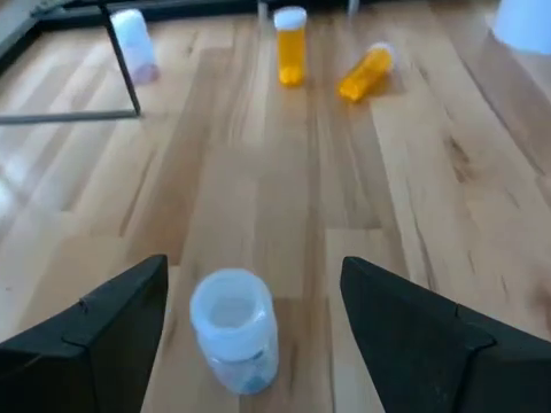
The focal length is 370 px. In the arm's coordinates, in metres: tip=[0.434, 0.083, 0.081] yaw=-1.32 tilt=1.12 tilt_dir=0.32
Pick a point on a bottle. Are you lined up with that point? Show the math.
Bottle: at (232, 327)
Where the gripper would land, going straight down: (280, 388)
Error right in the picture ≈ -0.016 m
Error up in the picture ≈ 0.007 m
Picture right, in the arm's axes = (cos(yaw), sin(yaw)) = (cos(-1.32), sin(-1.32)) = (0.248, -0.969)
Picture up, in the arm's axes = (-sin(yaw), cos(yaw)) = (0.969, 0.248)
Move = error right × picture right + error up × picture up = -0.016 × (0.248, -0.969) + 0.007 × (0.969, 0.248) = (0.003, 0.017) m
Goal = tip + move = (0.434, 0.083) + (0.003, 0.017) = (0.437, 0.100) m
Length of the move = √(0.003² + 0.017²) = 0.017 m
Lined up (within 0.02 m)? 0.017 < 0.02, so yes
